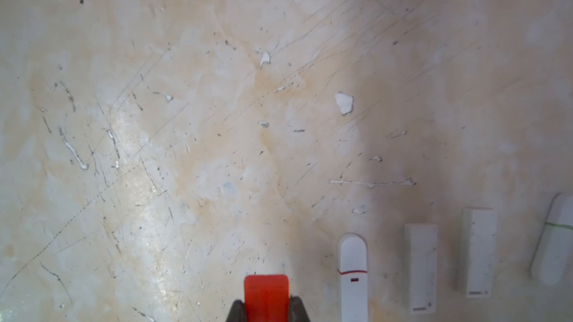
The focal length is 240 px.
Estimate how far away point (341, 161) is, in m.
0.154
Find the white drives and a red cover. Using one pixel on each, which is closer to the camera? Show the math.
White drives: pixel (353, 283), depth ≈ 15.3 cm
Red cover: pixel (266, 291), depth ≈ 9.0 cm
Compare the depths: 9.0 < 15.3
Closer: red cover
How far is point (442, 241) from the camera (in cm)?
16.4
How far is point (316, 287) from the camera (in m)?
0.160
